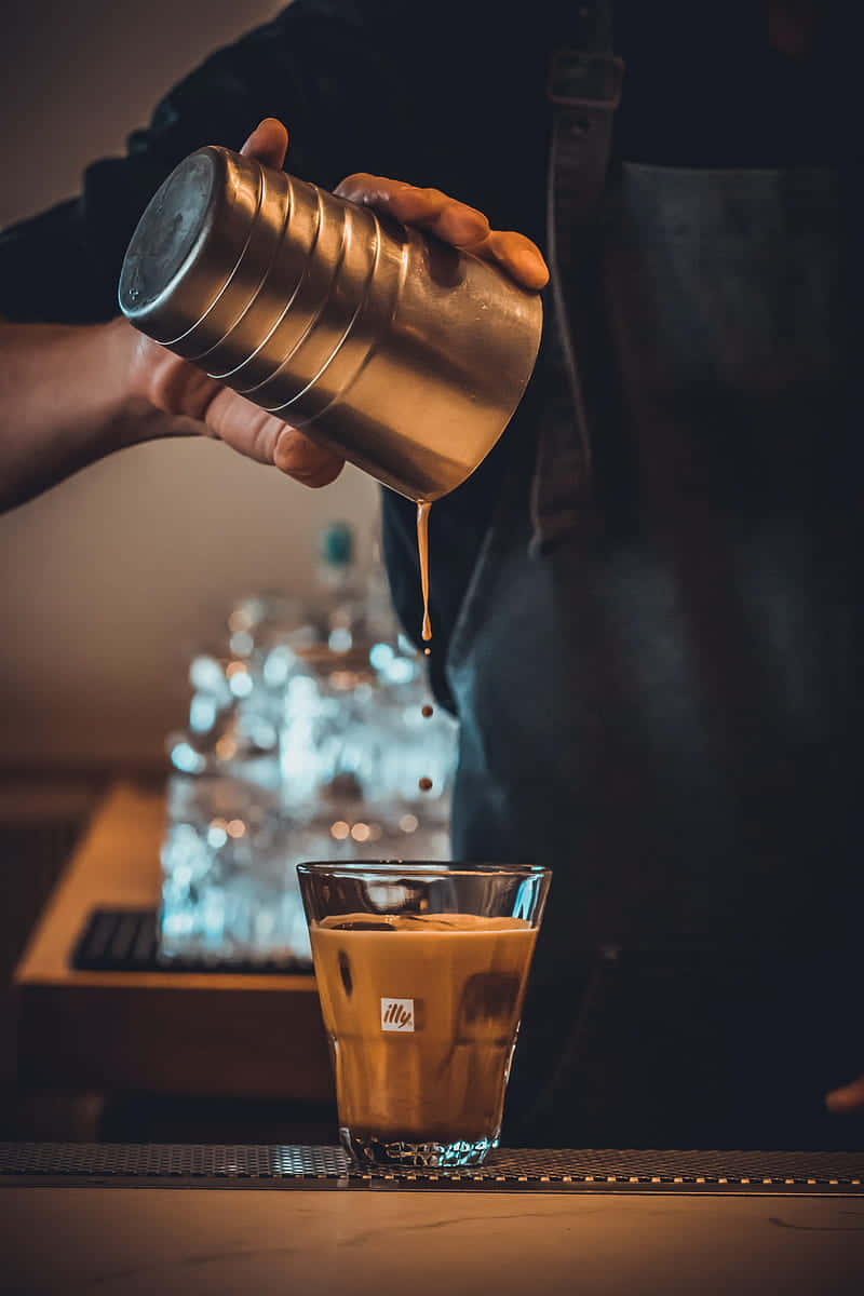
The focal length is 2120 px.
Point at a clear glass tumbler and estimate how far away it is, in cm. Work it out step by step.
Position in the image: (421, 999)
Edge pixels: (419, 1162), (423, 864)
Size in the image = √((423 − 419)² + (1162 − 864)²) = 298 px
Actual size ≈ 9.5 cm
Distance from the camera = focal length × actual size ÷ size in the image = 2120 × 9.5 ÷ 298 = 67.6 cm
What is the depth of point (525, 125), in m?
0.933
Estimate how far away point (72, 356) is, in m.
0.868
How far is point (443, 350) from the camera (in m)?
0.695
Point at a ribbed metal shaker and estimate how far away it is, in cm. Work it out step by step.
Position in the image: (333, 316)
Edge pixels: (143, 215), (512, 409)
Size in the image = √((512 − 143)² + (409 − 215)²) = 417 px
Actual size ≈ 13.4 cm
Distance from the camera = focal length × actual size ÷ size in the image = 2120 × 13.4 ÷ 417 = 68.1 cm
